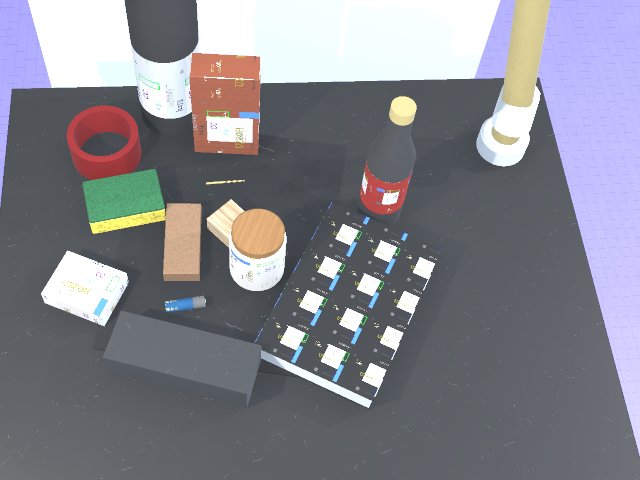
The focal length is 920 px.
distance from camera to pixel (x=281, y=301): 116 cm
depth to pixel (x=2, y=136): 219 cm
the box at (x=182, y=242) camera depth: 120 cm
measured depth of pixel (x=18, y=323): 116 cm
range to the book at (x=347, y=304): 116 cm
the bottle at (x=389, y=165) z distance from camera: 114 cm
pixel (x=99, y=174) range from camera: 125 cm
